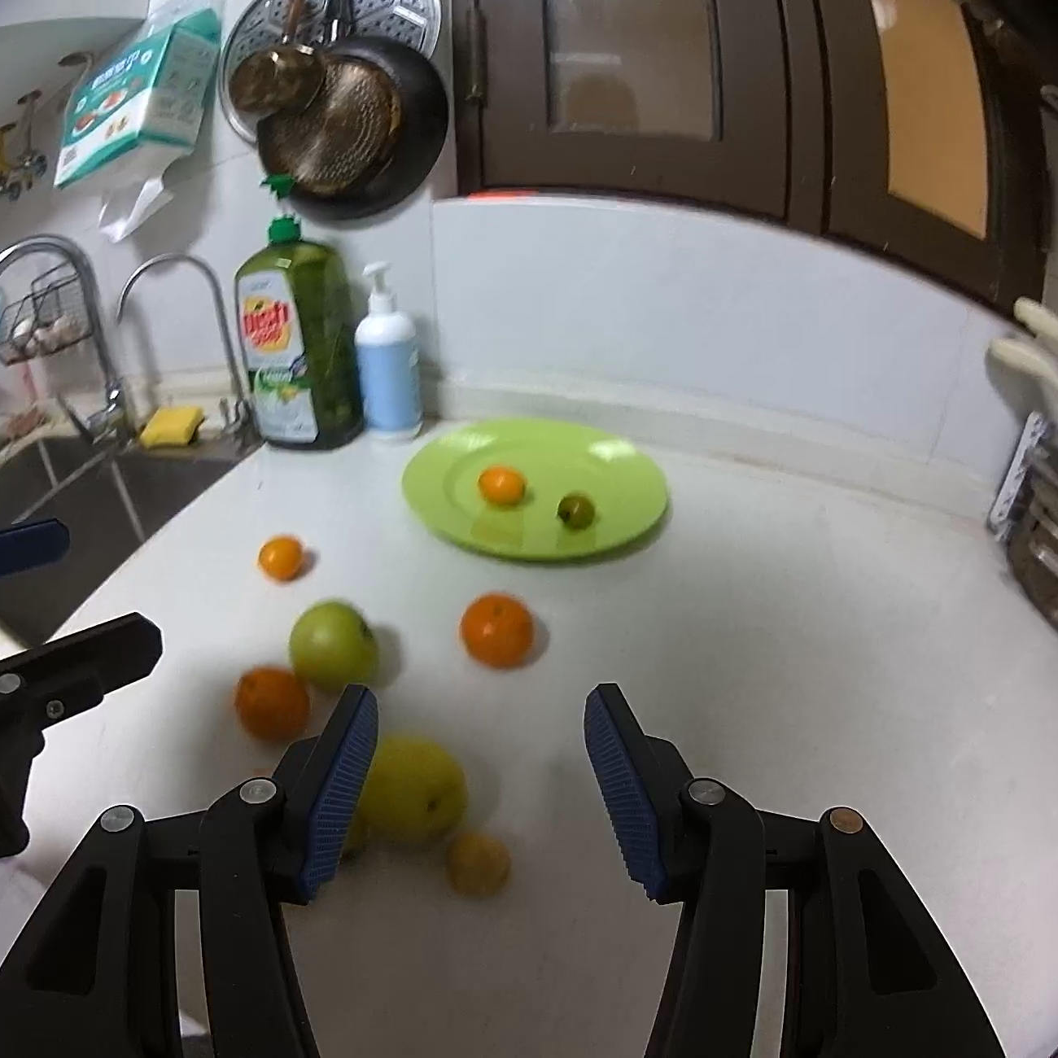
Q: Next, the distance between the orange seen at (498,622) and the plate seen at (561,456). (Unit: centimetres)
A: About 24.9 cm.
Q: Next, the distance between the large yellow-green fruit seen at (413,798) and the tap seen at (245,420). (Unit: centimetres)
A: About 51.3 cm.
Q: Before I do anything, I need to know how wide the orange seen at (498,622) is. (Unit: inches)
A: About 1.6 in.
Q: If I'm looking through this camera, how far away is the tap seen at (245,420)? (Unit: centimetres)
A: The tap seen at (245,420) sits about 54.1 cm away.
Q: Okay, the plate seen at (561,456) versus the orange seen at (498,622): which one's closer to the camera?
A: The orange is closest.
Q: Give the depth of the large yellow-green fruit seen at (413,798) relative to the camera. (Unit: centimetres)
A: 18.0 cm from the camera.
